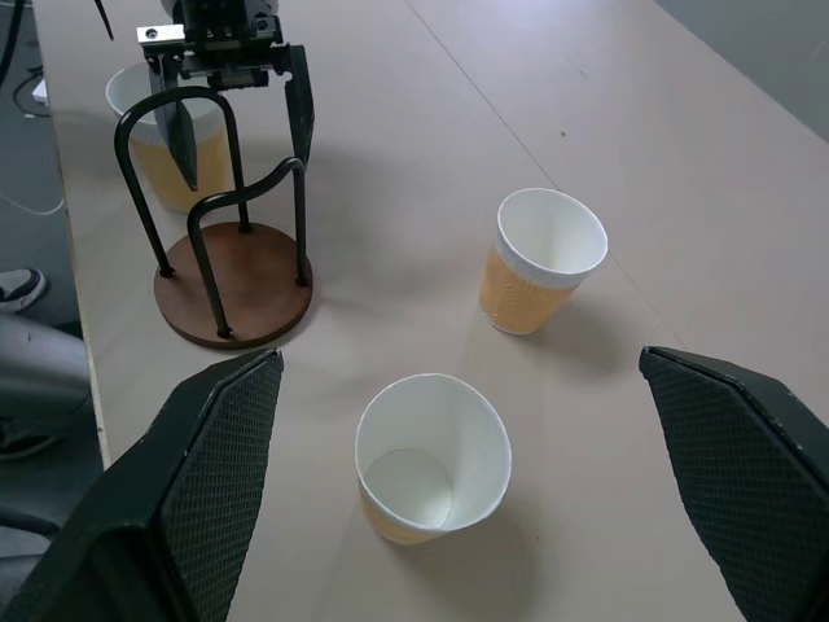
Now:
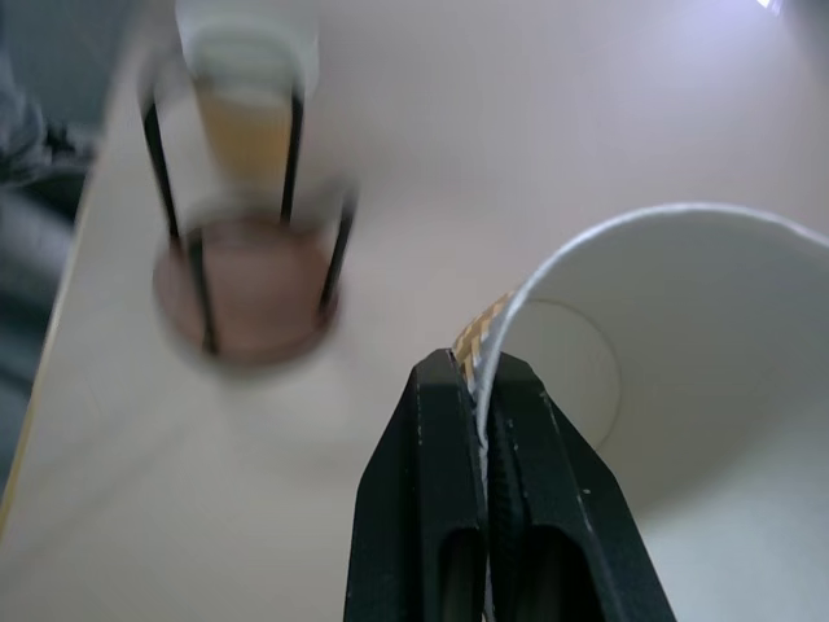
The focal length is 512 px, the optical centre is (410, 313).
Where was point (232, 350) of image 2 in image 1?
[243, 332]
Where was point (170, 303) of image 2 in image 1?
[179, 315]
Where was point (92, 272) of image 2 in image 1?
[104, 317]
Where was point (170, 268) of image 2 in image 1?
[166, 290]
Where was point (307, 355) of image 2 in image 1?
[306, 315]
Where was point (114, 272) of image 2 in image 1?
[122, 311]
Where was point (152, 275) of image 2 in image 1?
[153, 302]
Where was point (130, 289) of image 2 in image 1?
[140, 318]
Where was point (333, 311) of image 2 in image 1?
[312, 275]
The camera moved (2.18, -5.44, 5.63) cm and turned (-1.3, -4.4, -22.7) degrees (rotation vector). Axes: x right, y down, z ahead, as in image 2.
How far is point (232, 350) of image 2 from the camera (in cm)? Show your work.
Match in image 1: (243, 332)
Lens distortion: small
Without the rotation = (243, 332) rotated by (1.3, 4.4, 22.7) degrees = (292, 263)
Shift in y = 263 − 350 = -87 px
Pixels from centre = 263 − 313 = -50 px
Depth = (focal length × move down − pixels from centre × move ahead) ÷ shift = (512 × (-5.44) − (-50) × 5.63) ÷ (-87) = (-2785.28 − (-281.5)) ÷ (-87) = -2503.78 ÷ (-87) = 28.8 cm
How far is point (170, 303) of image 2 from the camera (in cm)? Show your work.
Match in image 1: (179, 315)
Lens distortion: small
Without the rotation = (179, 315) rotated by (1.3, 4.4, 22.7) degrees = (242, 225)
Shift in y = 225 − 303 = -78 px
Pixels from centre = 225 − 313 = -88 px
Depth = (focal length × move down − pixels from centre × move ahead) ÷ shift = (512 × (-5.44) − (-88) × 5.63) ÷ (-78) = (-2785.28 − (-495.44)) ÷ (-78) = -2289.84 ÷ (-78) = 29.4 cm
